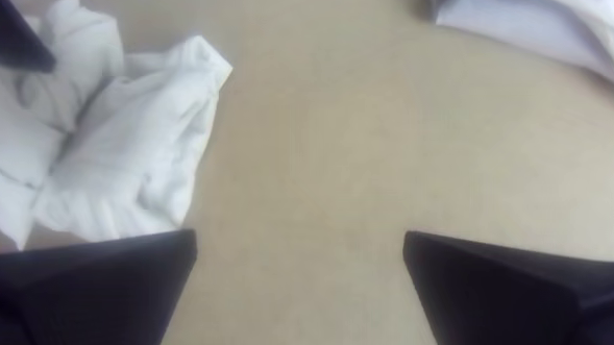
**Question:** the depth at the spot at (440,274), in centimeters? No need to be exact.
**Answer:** 9 cm

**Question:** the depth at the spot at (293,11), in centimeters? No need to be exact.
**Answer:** 28 cm

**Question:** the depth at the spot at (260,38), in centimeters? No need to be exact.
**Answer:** 28 cm

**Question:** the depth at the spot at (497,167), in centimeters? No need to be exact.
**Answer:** 19 cm

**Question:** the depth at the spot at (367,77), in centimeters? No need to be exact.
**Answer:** 24 cm

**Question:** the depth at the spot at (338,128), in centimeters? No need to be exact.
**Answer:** 23 cm

